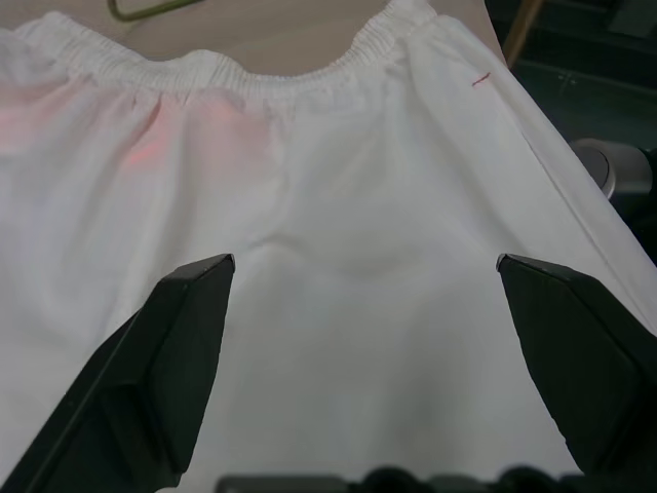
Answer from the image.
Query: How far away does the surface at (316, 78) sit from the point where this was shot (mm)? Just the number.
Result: 245
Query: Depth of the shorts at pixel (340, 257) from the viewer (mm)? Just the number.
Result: 199
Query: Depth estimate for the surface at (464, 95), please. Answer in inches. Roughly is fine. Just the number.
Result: 9
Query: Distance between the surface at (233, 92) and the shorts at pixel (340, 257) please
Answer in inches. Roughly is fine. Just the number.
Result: 5
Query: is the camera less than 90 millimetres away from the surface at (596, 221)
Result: no
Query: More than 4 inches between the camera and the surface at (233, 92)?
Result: yes
